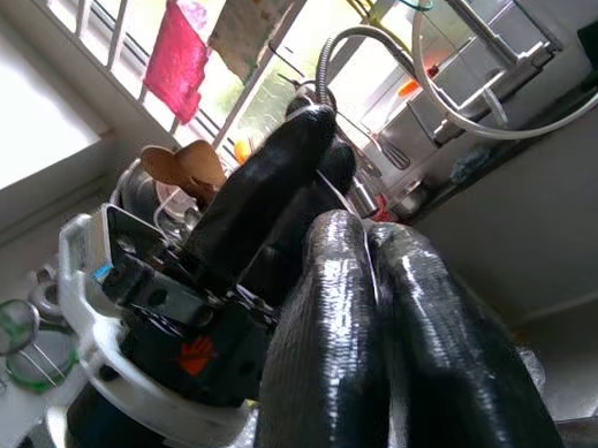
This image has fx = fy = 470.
The surface at (214,200) appears at a camera distance of 0.16 metres.
The estimated depth of the surface at (366,296) from the camera is 0.07 metres.
The camera sees the surface at (522,38) at a depth of 0.50 metres.
